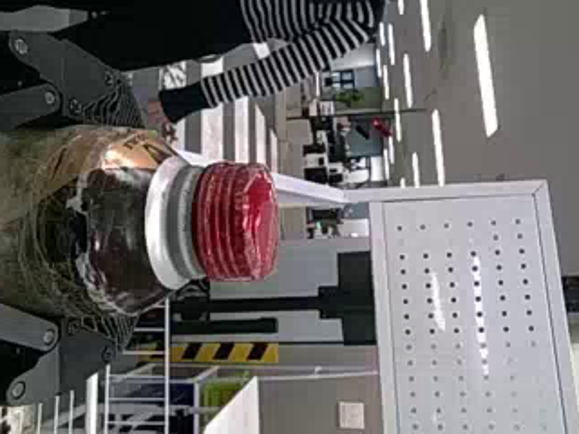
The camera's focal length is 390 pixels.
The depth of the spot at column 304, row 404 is 7 ft.
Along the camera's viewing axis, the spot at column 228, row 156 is 13 ft out.
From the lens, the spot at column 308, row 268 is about 7 ft away.
